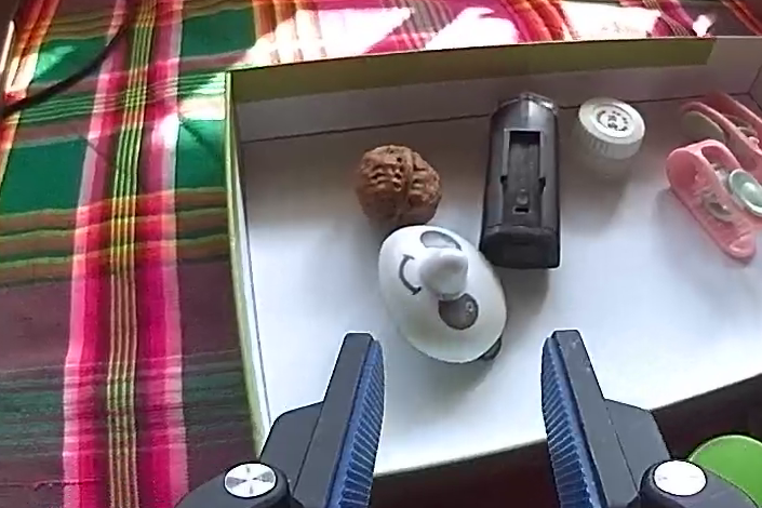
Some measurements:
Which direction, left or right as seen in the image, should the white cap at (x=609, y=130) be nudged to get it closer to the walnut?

left

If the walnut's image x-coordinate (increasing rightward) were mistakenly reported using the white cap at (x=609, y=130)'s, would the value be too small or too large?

too large

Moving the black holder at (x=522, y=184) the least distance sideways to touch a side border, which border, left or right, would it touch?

right

